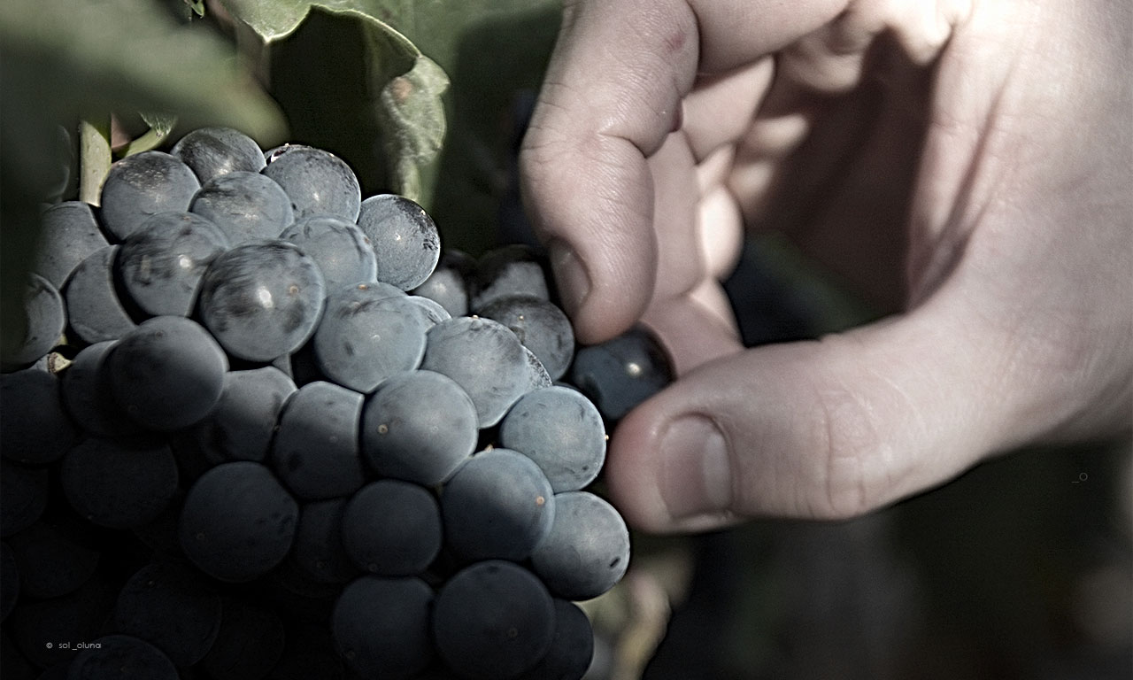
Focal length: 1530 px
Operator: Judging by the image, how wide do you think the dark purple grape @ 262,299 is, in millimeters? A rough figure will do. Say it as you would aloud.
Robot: fourteen millimetres
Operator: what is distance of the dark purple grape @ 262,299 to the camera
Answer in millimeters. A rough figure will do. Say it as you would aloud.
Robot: one hundred sixty-seven millimetres
